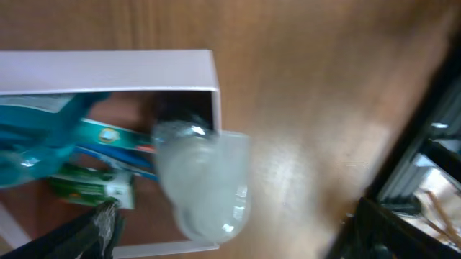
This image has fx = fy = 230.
The distance between the camera and the blue bottle comes out to 0.139 metres.
The gap from the gripper tips to the green packet @ (96, 132) is around 0.208 metres.
The blue bottle lies to the gripper's left.
